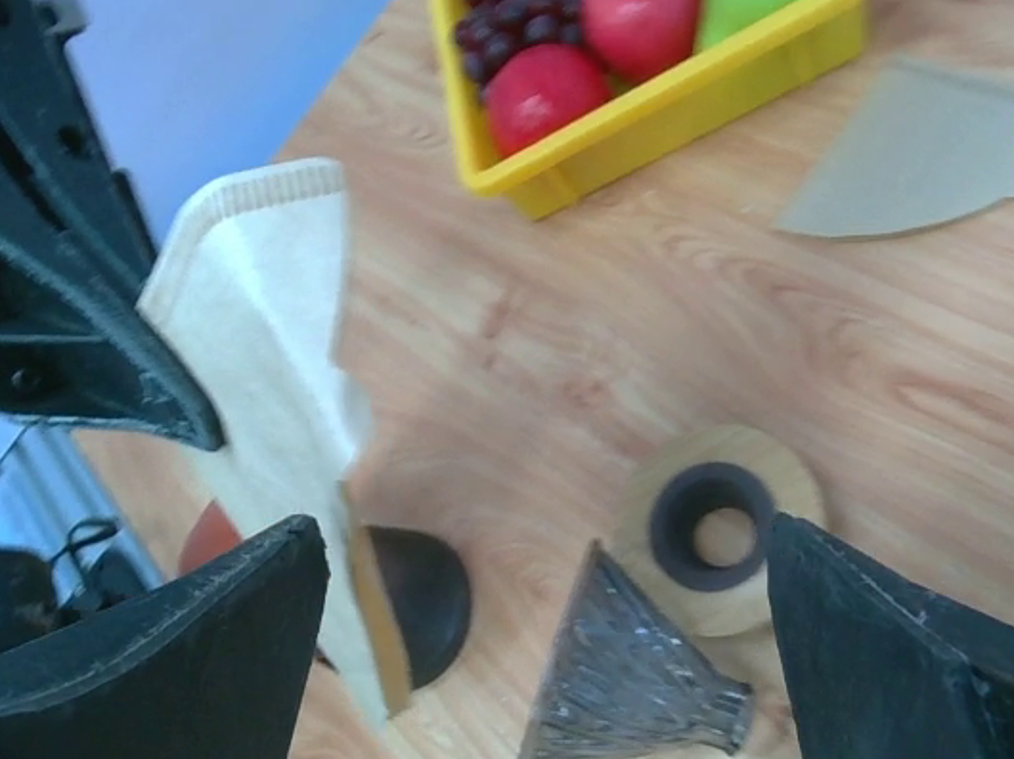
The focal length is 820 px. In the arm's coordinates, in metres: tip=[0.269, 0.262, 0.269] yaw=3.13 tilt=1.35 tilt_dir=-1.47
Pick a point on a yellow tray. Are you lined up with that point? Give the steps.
Yellow tray: at (806, 39)
Going straight down, the gripper lands at: (801, 703)
Error right in the image ~ 0.055 m
Error up in the image ~ 0.328 m
Image right, in the arm's axes = (cos(yaw), sin(yaw)) = (cos(3.13), sin(3.13)) = (-1.000, 0.012)
Image up, in the arm's axes = (-sin(yaw), cos(yaw)) = (-0.012, -1.000)
Move = error right * image right + error up * image up = 0.055 * (-1.000, 0.012) + 0.328 * (-0.012, -1.000) = (-0.059, -0.327) m
Goal = tip + move = (0.269, 0.262) + (-0.059, -0.327) = (0.210, -0.065) m
Length of the move = sqrt((-0.059)**2 + (-0.327)**2) = 0.332 m
Lined up (within 0.02 m)? 0.332 >= 0.02, so no
